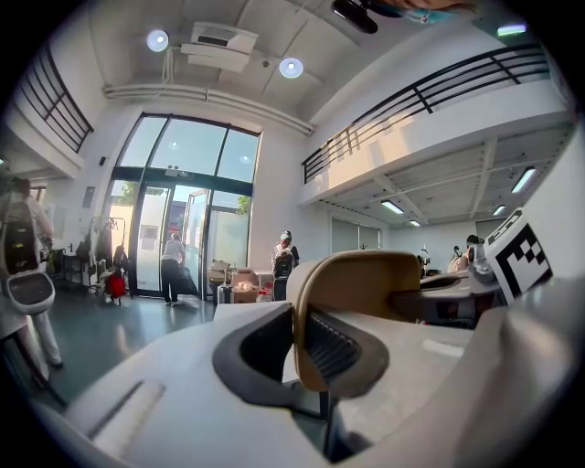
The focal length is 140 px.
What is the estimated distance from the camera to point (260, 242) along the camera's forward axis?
284.2cm

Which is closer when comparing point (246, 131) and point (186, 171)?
point (186, 171)

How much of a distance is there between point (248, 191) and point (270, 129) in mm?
1890

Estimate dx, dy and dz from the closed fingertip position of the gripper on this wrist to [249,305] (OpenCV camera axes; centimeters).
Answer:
(-30.7, 42.8, 74.9)

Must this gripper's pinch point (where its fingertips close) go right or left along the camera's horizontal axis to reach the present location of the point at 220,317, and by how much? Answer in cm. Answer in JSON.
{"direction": "left", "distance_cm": 41.1}

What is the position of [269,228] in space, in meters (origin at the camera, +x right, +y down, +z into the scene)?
(-0.535, -0.161, 2.955)

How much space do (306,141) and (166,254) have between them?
4.509 meters

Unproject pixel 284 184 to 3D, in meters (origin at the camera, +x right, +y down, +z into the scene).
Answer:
(-0.221, -1.243, 3.212)

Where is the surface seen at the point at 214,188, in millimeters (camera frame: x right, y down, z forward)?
(-1694, -998, 2622)

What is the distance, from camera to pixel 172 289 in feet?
6.769

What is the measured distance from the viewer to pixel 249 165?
305.2 centimetres

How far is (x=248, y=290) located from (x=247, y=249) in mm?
1052

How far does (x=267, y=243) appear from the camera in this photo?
2.909m

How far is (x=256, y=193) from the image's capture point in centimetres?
287.9

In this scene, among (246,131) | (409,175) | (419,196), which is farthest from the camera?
(246,131)

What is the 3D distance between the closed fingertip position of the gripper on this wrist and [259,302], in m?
1.985

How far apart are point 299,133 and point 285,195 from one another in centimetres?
204.0

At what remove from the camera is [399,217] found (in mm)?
4267

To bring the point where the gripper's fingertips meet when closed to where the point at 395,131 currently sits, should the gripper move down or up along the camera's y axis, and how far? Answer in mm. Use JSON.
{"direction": "up", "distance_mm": 1449}

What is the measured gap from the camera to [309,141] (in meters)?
3.505

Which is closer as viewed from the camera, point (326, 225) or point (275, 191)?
point (275, 191)

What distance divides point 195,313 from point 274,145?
399.1 centimetres

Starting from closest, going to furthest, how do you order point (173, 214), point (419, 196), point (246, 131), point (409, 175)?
point (409, 175)
point (173, 214)
point (419, 196)
point (246, 131)

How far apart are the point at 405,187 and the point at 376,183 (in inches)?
30.01

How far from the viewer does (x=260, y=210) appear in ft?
9.472

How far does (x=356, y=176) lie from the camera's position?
1911mm
